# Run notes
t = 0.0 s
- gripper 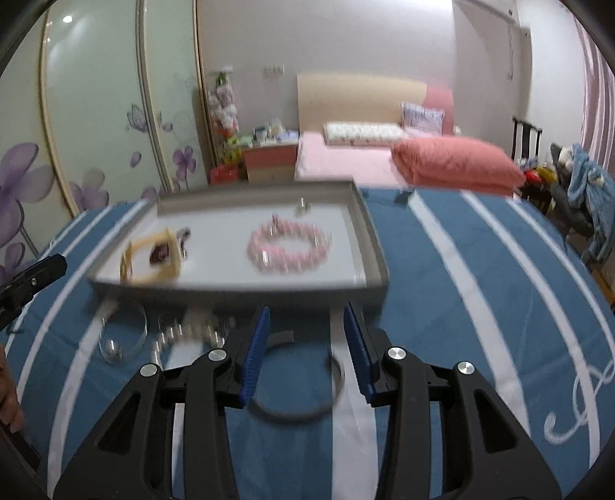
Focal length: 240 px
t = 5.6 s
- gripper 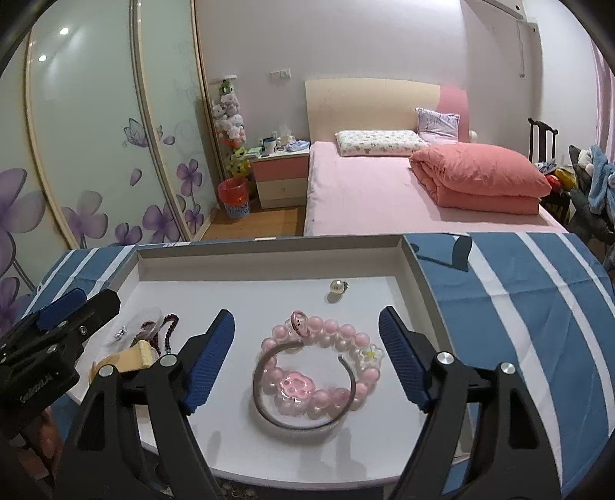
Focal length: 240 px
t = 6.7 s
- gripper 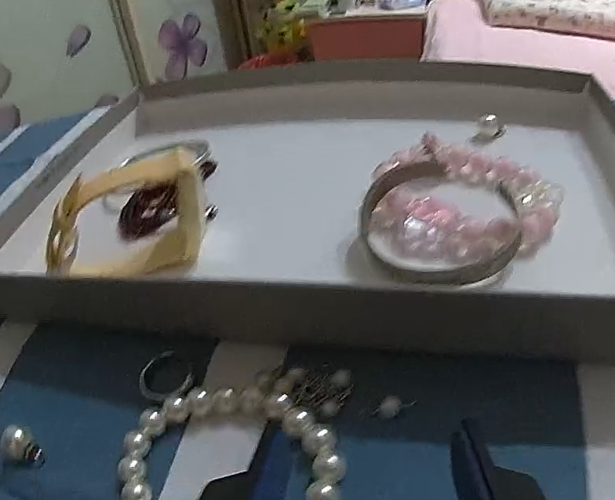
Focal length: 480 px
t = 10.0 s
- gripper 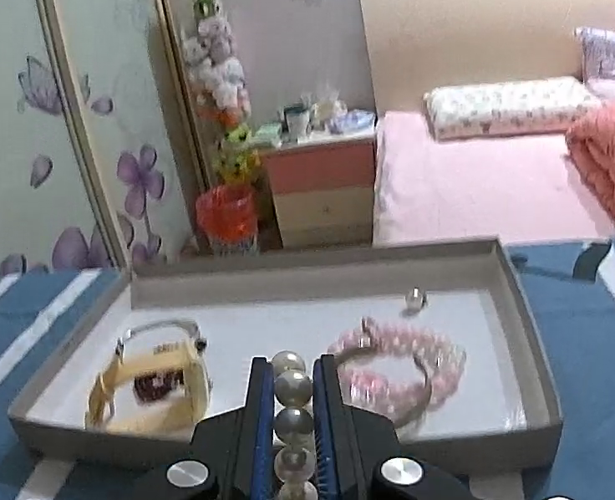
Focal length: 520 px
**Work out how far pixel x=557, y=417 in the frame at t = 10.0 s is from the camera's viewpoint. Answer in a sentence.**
Pixel x=557, y=417 in the frame at t = 10.0 s sits about 0.220 metres away.

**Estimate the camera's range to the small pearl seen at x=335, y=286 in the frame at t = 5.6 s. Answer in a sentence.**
Its depth is about 0.214 metres.

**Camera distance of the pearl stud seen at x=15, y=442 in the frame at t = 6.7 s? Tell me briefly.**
0.147 metres.

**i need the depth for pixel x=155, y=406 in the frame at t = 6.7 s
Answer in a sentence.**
Pixel x=155, y=406 in the frame at t = 6.7 s sits about 0.161 metres away.

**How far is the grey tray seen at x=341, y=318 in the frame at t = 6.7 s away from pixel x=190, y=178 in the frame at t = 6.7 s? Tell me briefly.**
Around 0.090 metres, point to point.

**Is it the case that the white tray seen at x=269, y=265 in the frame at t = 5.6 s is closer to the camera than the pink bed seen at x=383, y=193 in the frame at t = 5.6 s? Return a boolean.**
true

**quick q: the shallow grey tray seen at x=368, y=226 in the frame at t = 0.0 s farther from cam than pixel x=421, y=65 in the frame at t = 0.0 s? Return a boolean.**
false

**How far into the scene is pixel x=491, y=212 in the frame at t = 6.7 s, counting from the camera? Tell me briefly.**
Somewhere near 0.209 metres.

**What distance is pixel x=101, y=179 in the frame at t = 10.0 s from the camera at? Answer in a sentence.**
Its depth is about 1.623 metres.

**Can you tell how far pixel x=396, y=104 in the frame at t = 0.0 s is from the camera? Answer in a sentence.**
It's roughly 1.709 metres from the lens.

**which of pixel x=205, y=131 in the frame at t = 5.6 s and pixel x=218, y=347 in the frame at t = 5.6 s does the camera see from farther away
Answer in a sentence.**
Pixel x=205, y=131 in the frame at t = 5.6 s is deeper.

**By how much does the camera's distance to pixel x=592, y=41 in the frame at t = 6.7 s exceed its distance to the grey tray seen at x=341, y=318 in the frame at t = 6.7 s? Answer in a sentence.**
The gap is 1.142 metres.

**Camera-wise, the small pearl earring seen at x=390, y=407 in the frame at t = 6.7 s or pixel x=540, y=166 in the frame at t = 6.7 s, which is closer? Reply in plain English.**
The small pearl earring seen at x=390, y=407 in the frame at t = 6.7 s, it seems.

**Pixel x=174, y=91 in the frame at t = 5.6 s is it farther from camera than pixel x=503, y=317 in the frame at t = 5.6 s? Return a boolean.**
true

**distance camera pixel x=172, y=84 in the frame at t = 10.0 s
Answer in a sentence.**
The depth is 2.220 metres.

